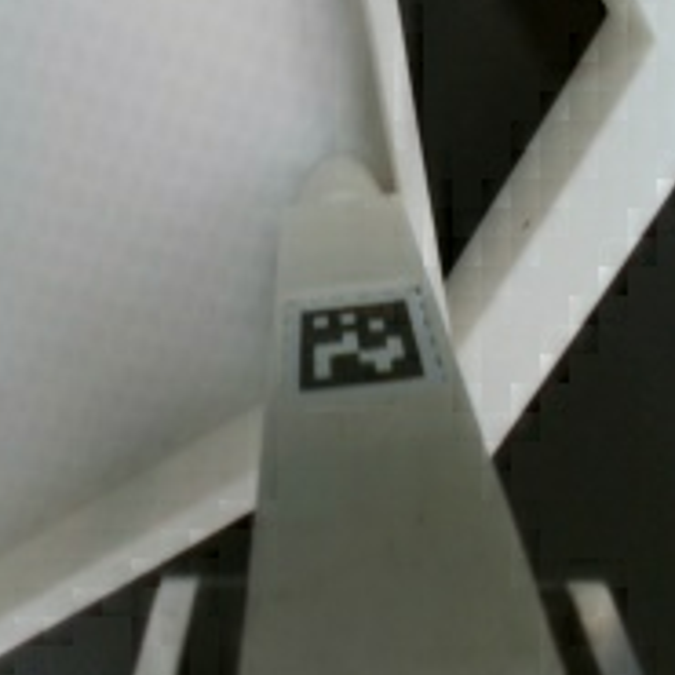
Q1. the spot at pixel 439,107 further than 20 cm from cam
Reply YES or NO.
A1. NO

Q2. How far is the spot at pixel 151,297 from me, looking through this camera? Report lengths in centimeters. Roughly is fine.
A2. Maybe 18 cm.

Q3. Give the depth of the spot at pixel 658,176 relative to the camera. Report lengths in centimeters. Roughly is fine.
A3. I'd estimate 14 cm.

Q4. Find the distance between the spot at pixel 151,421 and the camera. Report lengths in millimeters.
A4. 194 mm from the camera.

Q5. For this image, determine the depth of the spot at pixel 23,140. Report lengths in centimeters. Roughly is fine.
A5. Depth: 17 cm.

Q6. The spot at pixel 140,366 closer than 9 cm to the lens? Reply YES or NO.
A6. NO

